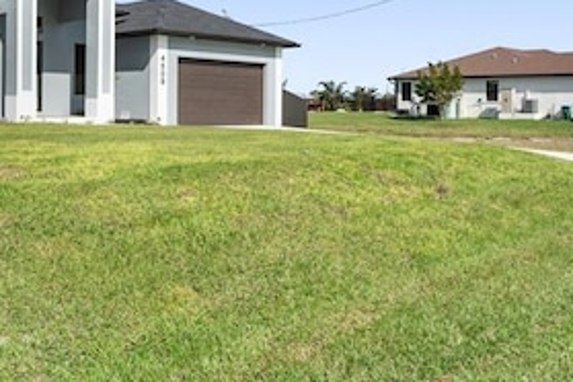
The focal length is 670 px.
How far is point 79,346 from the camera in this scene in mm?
4367

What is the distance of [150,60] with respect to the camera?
21.0m

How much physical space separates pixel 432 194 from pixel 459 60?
4392cm

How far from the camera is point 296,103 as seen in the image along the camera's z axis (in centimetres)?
2725

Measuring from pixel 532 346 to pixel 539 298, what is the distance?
1179 millimetres

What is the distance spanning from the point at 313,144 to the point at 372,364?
264 inches

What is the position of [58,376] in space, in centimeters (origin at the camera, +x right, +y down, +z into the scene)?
(-137, 111, 402)

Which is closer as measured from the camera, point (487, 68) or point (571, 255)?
point (571, 255)

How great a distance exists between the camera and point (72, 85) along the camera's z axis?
2043 centimetres

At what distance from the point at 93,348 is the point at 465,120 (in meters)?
41.0

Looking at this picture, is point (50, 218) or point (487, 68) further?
point (487, 68)

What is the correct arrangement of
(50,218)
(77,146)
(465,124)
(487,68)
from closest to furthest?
(50,218) < (77,146) < (465,124) < (487,68)

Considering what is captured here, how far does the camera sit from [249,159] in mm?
8907

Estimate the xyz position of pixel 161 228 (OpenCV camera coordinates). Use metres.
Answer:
(-1.18, 0.35, 6.28)

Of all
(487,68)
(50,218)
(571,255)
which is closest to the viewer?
(50,218)

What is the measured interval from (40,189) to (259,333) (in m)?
3.34

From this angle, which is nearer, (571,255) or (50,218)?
(50,218)

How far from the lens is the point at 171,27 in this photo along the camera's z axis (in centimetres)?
2097

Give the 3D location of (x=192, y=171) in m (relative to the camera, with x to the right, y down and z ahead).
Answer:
(-1.13, -0.23, 7.99)

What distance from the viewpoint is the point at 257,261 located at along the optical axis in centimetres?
599

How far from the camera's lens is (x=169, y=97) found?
850 inches

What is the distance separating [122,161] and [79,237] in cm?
273

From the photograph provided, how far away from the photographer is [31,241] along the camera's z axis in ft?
18.8
